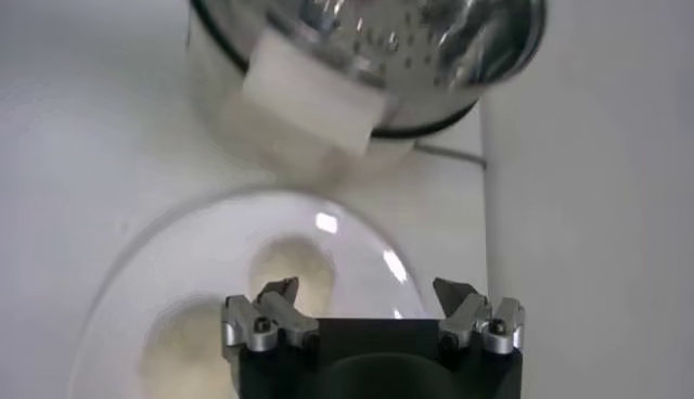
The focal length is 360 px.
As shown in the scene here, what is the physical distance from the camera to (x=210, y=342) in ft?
1.008

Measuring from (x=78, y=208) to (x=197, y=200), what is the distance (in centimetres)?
9.7

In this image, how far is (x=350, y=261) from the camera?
38.6 cm

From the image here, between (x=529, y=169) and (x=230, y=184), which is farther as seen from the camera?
(x=529, y=169)

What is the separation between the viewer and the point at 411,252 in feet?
1.391

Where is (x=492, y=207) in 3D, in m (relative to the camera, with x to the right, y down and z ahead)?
(0.194, 0.005, 0.492)

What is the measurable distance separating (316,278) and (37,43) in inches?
13.80

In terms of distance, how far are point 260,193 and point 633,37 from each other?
42.2 cm

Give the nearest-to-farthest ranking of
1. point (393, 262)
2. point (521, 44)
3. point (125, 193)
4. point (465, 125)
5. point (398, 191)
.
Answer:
point (521, 44) < point (125, 193) < point (393, 262) < point (398, 191) < point (465, 125)

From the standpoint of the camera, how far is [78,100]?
34.0 centimetres

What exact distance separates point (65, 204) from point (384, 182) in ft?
1.045

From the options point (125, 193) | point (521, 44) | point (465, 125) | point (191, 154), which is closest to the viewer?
point (521, 44)

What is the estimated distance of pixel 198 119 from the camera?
37.8 cm

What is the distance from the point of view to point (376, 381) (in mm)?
127

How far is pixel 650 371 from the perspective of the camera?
0.301 m

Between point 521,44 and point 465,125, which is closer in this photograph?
point 521,44

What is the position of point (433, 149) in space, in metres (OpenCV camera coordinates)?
(0.112, -0.074, 0.490)

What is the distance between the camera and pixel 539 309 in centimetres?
40.6

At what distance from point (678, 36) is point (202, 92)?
0.477 metres

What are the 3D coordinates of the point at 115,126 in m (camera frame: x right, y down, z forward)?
(-0.228, -0.075, 0.345)

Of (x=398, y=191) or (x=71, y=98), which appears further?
(x=398, y=191)

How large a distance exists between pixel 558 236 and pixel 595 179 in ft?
0.238

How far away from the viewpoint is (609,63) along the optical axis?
0.394 meters
